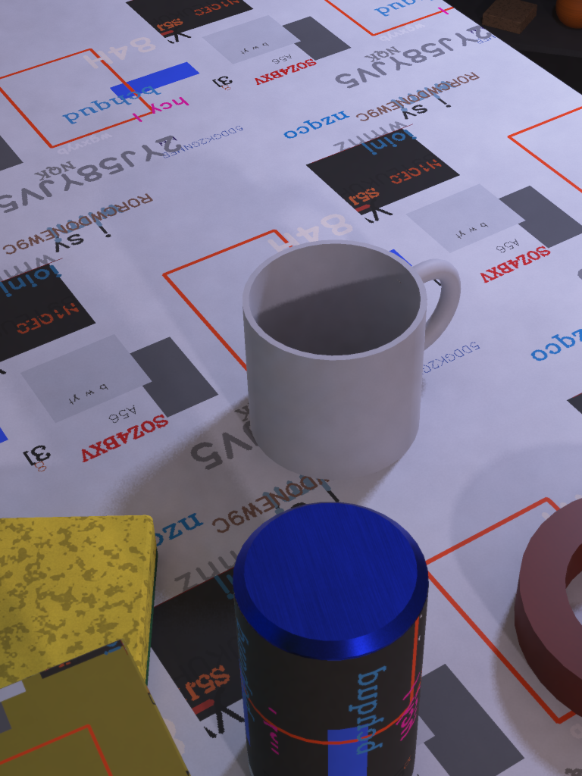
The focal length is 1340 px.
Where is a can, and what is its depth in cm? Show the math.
Position in the image: (330, 642)
Edges: (237, 638), (423, 638)
Apparent size = 423 − 237 = 186 px
Physical size ≈ 6.3 cm
Distance from the camera = focal length × physical size / apparent size = 1340 × 6.3 / 186 = 45.4 cm
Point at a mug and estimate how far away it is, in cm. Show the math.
Position in the image: (339, 317)
Edges: (312, 476), (362, 242)
Apparent size = √((362 − 312)² + (476 − 242)²) = 239 px
Physical size ≈ 11.5 cm
Distance from the camera = focal length × physical size / apparent size = 1340 × 11.5 / 239 = 64.5 cm
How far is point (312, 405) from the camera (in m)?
0.607
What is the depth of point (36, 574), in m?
0.570
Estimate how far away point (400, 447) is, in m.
0.644
